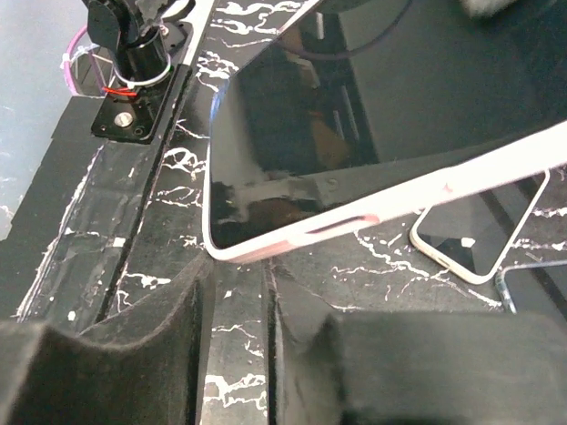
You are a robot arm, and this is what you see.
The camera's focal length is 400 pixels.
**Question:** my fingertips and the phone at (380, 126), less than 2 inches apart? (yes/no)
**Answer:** No.

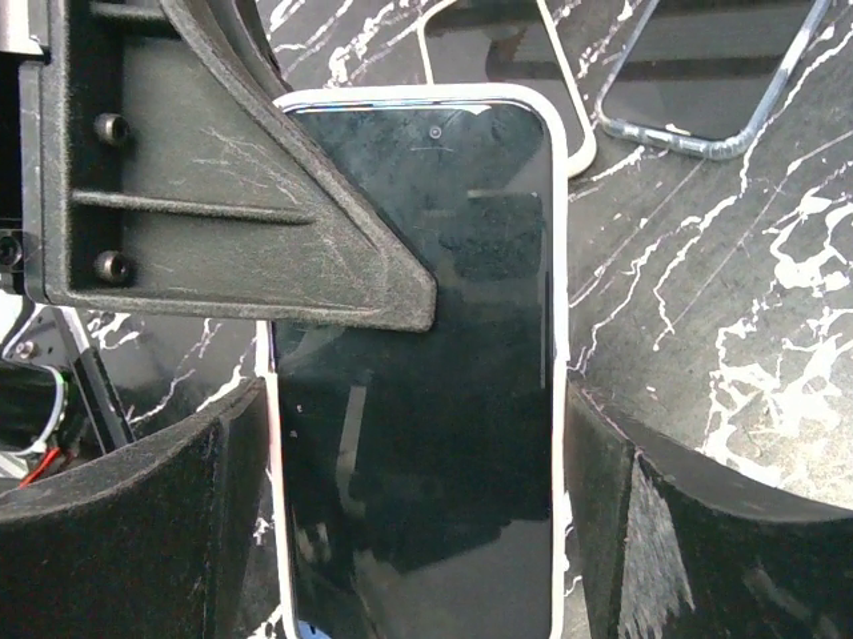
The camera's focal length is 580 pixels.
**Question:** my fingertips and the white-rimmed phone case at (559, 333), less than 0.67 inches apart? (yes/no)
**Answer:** No.

